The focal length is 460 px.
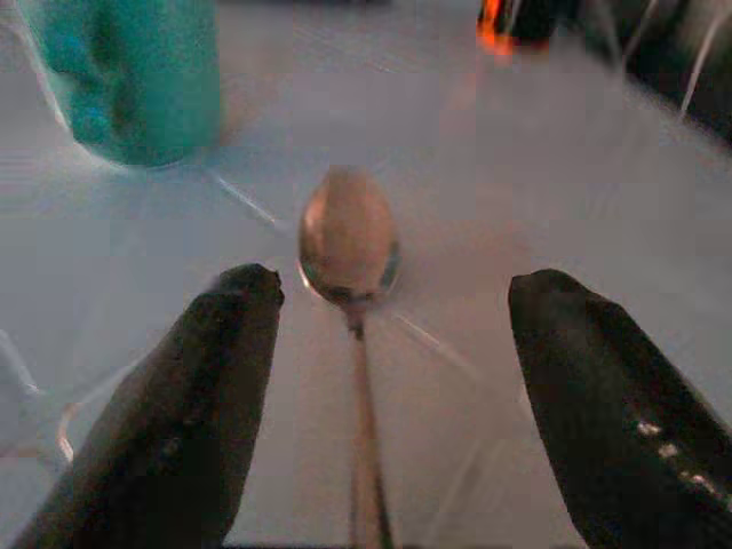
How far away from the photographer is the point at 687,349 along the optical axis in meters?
0.175

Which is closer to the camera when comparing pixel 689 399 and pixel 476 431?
pixel 689 399

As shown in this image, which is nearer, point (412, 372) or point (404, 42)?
point (412, 372)

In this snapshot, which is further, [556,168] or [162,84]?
[556,168]

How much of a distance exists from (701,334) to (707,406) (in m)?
0.150

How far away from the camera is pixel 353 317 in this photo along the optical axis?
0.546 ft

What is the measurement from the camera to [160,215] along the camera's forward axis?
20.1 centimetres

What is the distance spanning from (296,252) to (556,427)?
13.4 cm

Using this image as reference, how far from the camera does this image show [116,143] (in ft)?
0.670

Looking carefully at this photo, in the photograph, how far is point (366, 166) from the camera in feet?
0.829

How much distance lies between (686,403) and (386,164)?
0.212 metres

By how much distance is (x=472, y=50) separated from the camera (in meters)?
0.446

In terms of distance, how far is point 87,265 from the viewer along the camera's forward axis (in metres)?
0.173

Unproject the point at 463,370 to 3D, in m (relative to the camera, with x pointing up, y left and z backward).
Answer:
(-0.035, -0.033, -0.155)

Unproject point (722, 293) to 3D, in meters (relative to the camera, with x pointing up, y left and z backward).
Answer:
(-0.012, -0.159, -0.204)

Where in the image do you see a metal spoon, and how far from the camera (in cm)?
[349,246], 17.6 cm

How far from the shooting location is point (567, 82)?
411 millimetres

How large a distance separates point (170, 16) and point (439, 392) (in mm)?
172
